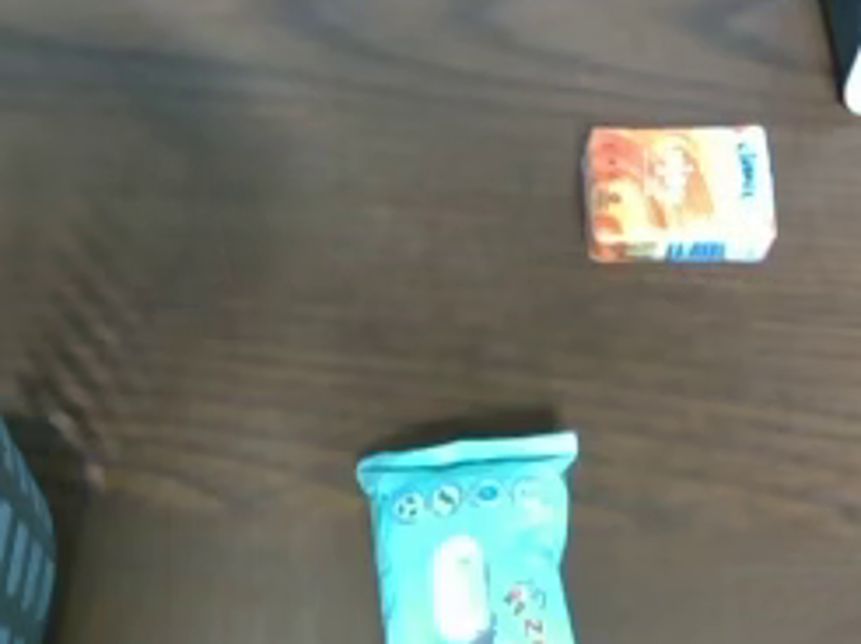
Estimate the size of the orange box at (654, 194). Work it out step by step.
Actual span ≈ 7.6 cm
Endpoints: (586, 194), (771, 194)
Span in the image = 771 - 586 = 185 px
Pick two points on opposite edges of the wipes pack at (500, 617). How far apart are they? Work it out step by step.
Actual span ≈ 6.4 cm
Endpoints: (387, 626), (565, 612)
Span in the image = √((565 - 387)² + (626 - 612)²) = 179 px
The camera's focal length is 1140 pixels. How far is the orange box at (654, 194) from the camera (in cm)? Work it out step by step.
Depth = focal length × actual span / span in the image = 1140 × 7.6 / 185 = 46.8 cm
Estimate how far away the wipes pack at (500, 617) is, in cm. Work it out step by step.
Depth = focal length × actual span / span in the image = 1140 × 6.4 / 179 = 40.8 cm
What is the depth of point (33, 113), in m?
0.54
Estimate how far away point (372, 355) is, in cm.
48.3
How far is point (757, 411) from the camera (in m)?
0.46
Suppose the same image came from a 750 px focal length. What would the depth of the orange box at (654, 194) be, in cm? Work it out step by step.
Depth = focal length × actual span / span in the image = 750 × 7.6 / 185 = 30.8 cm
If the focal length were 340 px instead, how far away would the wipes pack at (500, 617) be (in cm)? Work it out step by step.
Depth = focal length × actual span / span in the image = 340 × 6.4 / 179 = 12.2 cm
